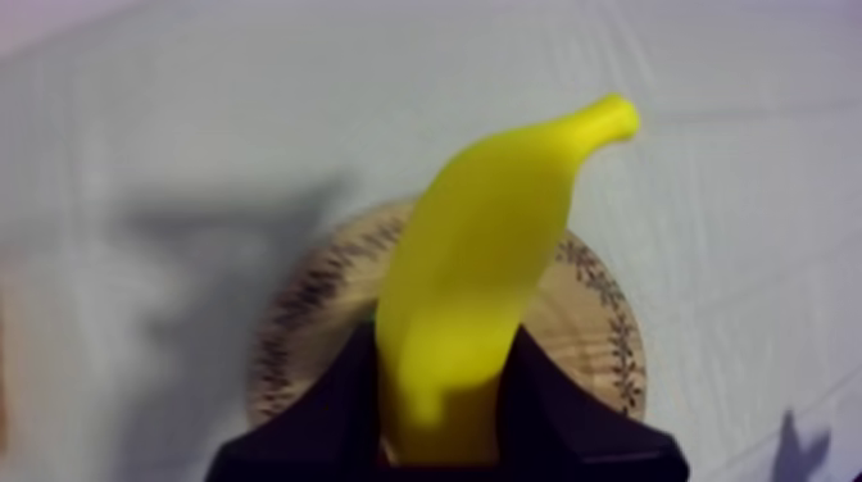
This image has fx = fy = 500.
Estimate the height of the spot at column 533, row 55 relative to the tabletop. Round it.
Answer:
Approximately 0.00m.
